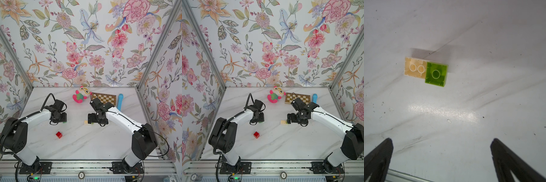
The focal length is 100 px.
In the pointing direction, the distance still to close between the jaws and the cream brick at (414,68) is 4.4 in.
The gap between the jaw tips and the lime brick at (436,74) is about 3.8 in.
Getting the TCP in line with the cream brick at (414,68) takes 1.9 in left and 1.4 in up.
